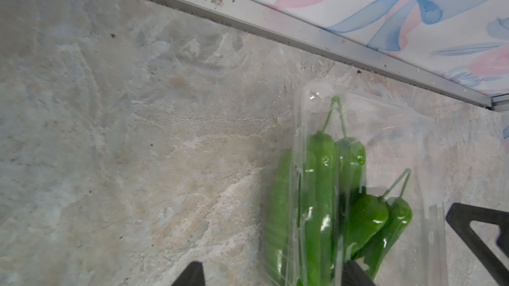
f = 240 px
fingertips short of the pepper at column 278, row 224 after moving the gripper 0.1 m forward?

no

Does the container at column 320, row 233 lie to the left of the claw here?

no

